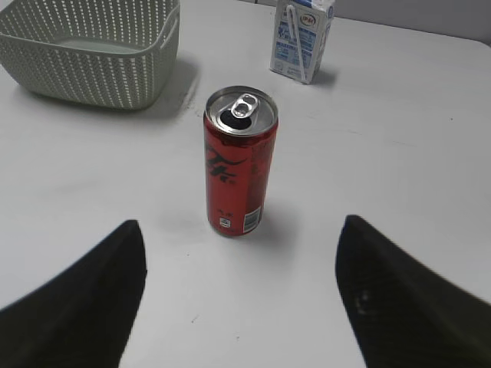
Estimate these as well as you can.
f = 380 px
How far back from the lens is the can at (x=241, y=114)?
Answer:
Around 262mm.
Planning a pinch grasp on the can at (x=241, y=114): how wide is it?
Answer:
Around 49mm.
Not the pixel distance, the real one: how far is the can at (x=241, y=114) from the basket at (x=101, y=53)?
Answer:
Around 196mm.
